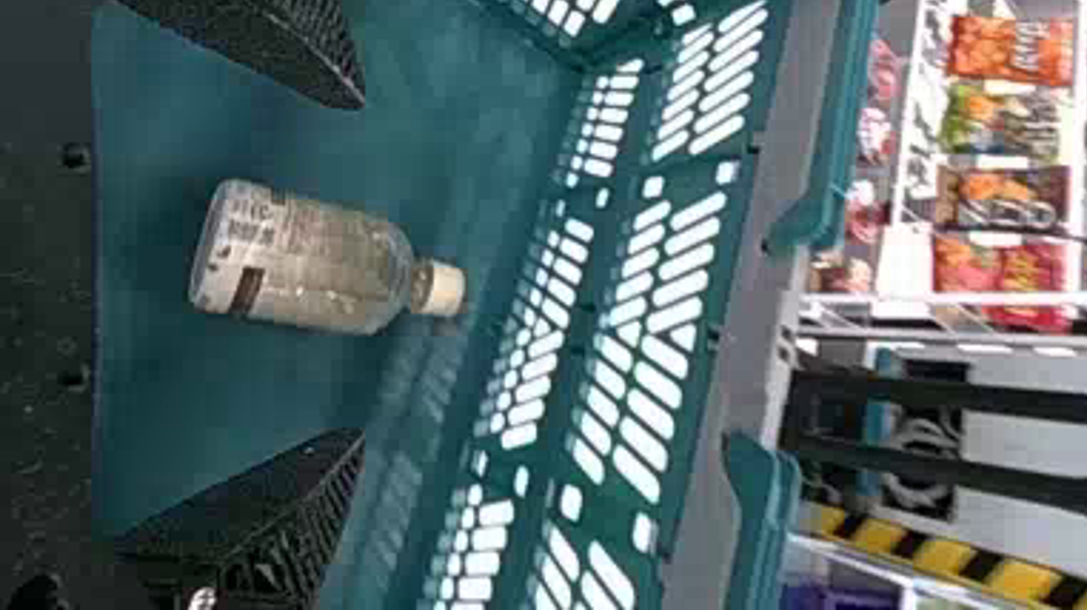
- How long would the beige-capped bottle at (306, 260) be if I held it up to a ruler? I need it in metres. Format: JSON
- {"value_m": 0.139}
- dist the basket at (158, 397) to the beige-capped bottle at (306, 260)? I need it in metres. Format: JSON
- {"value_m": 0.107}
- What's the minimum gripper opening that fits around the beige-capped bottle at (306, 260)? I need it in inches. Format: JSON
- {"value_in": 2.4}
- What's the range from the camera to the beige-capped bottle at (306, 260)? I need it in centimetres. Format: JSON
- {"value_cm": 29.3}
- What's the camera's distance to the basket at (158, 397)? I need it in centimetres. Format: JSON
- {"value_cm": 30.6}
